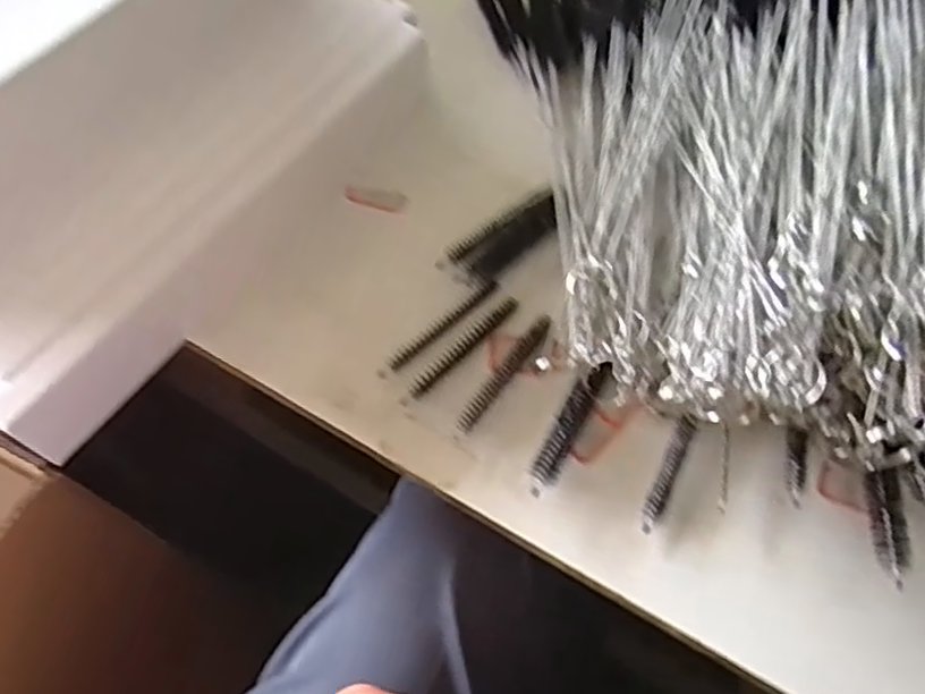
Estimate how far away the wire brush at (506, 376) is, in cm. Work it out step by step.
Edge pixels: (549, 317), (459, 429)
Physical size across the line of sight: about 7.6 cm
Size in the image = sqrt((549 - 459)^2 + (429 - 317)^2) = 144 px
Focal length: about 750 px
Depth = focal length * physical size / size in the image = 750 * 7.6 / 144 = 39.6 cm
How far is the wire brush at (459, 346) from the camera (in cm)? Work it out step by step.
Edge pixels: (408, 396), (516, 300)
Physical size across the line of sight: about 7.8 cm
Size in the image = sqrt((516 - 408)^2 + (396 - 300)^2) = 144 px
Depth = focal length * physical size / size in the image = 750 * 7.8 / 144 = 40.6 cm
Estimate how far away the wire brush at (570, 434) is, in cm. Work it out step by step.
Edge pixels: (603, 362), (534, 496)
Physical size across the line of sight: about 7.5 cm
Size in the image = sqrt((603 - 534)^2 + (496 - 362)^2) = 151 px
Depth = focal length * physical size / size in the image = 750 * 7.5 / 151 = 37.3 cm
